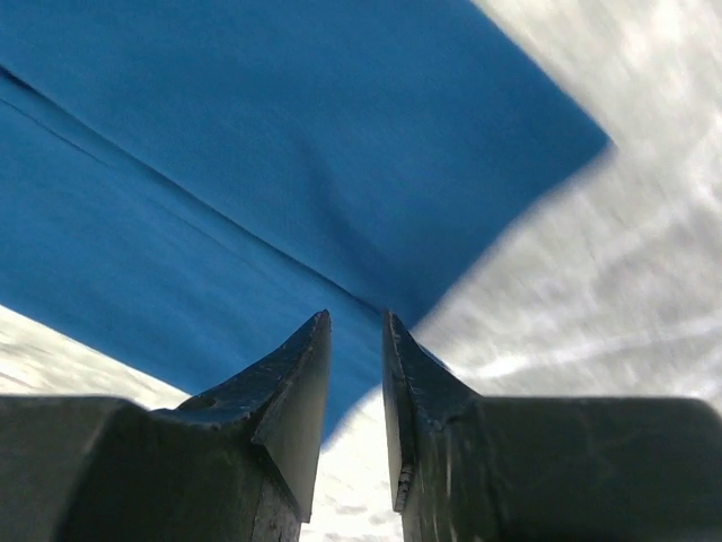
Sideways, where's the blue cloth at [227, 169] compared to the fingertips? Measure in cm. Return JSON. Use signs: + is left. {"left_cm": 4.9}
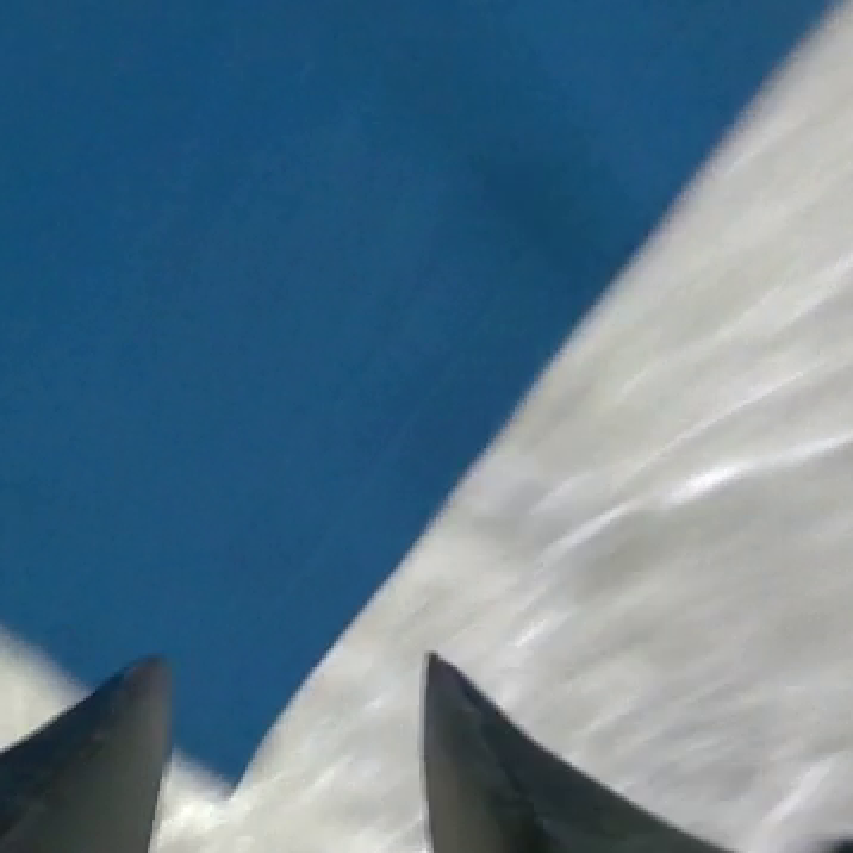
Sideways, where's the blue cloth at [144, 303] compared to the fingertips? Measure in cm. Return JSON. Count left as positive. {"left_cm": 4.6}
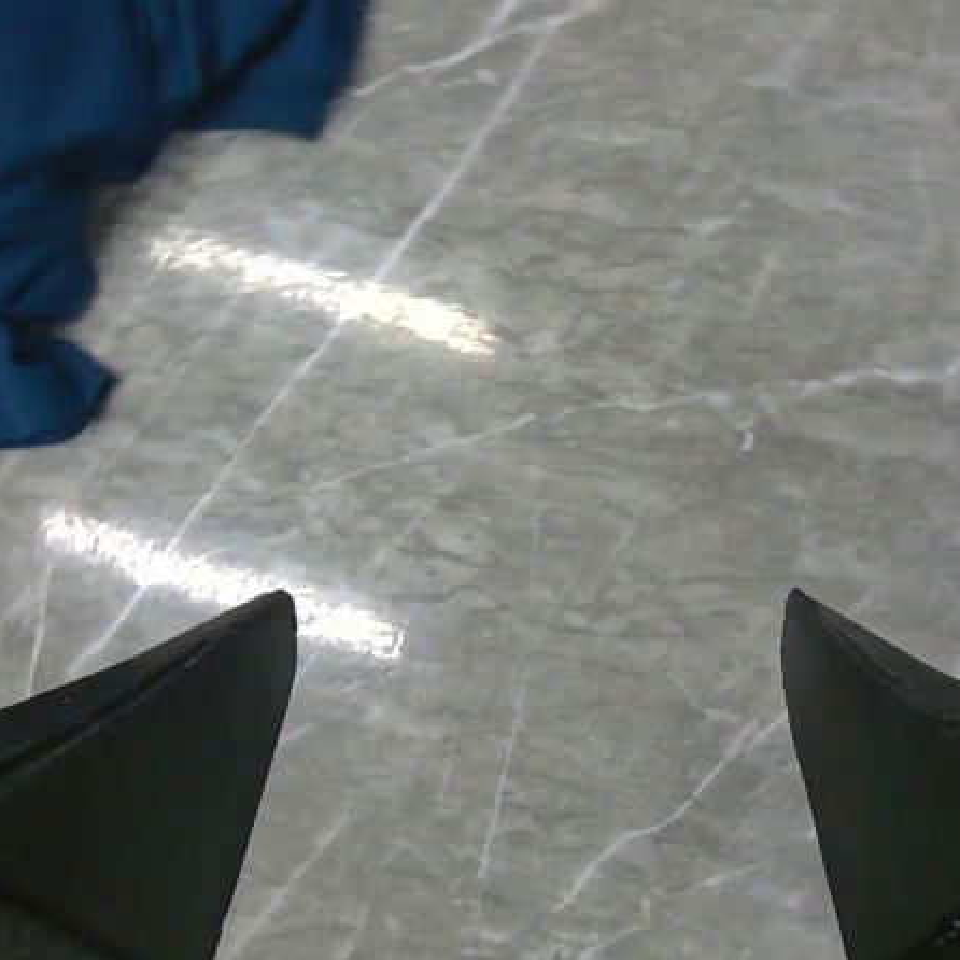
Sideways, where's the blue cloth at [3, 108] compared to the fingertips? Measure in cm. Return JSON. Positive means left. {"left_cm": 20.7}
